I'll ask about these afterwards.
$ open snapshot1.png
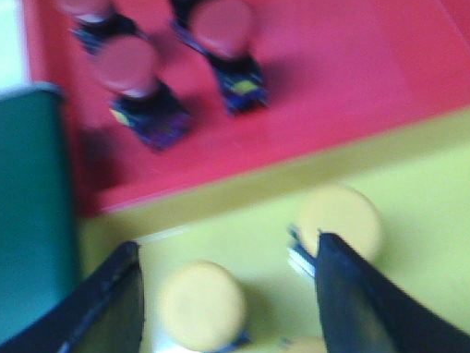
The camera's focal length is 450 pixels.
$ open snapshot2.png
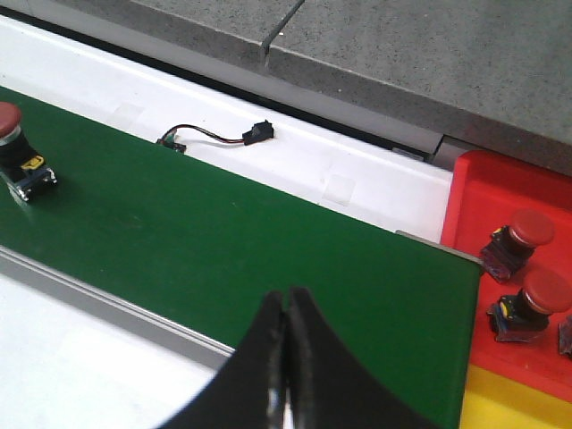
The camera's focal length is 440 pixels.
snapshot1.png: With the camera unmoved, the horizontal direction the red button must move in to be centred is right.
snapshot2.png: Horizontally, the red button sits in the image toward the right.
